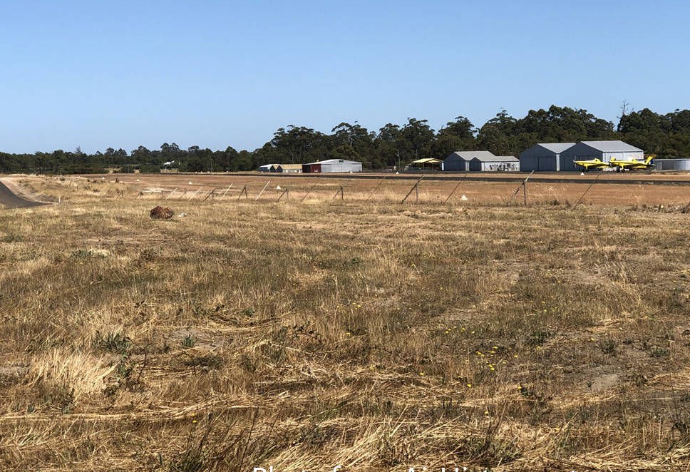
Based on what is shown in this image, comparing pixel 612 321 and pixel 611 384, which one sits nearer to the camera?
pixel 611 384

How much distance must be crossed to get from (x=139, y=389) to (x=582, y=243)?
1779cm

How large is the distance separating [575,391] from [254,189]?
70.8m

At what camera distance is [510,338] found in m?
11.0

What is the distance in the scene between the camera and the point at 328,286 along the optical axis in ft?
51.7

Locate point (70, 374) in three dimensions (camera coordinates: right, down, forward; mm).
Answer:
(-3256, 1640, 8948)

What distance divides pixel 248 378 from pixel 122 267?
36.6ft

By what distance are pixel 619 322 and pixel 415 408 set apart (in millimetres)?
5681

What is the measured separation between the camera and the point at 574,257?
787 inches

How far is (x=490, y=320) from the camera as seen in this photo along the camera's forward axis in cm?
1220

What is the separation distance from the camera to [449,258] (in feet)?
66.1

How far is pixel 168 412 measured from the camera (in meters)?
7.82

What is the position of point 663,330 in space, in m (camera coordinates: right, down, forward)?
(5.18, 1.55, 11.16)

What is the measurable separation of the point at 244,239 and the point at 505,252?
9.83m

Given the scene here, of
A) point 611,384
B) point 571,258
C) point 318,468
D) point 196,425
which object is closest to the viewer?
point 318,468

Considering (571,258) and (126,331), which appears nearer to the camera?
(126,331)

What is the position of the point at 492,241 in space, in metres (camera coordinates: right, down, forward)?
(5.24, 0.19, 24.61)

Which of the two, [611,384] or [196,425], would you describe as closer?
[196,425]

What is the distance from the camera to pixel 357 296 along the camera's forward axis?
47.9 ft

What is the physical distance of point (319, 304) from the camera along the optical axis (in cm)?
1343

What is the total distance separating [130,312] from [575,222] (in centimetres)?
2288

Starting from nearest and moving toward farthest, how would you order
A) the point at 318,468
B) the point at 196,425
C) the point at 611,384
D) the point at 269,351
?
the point at 318,468 < the point at 196,425 < the point at 611,384 < the point at 269,351

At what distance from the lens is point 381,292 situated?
1507cm
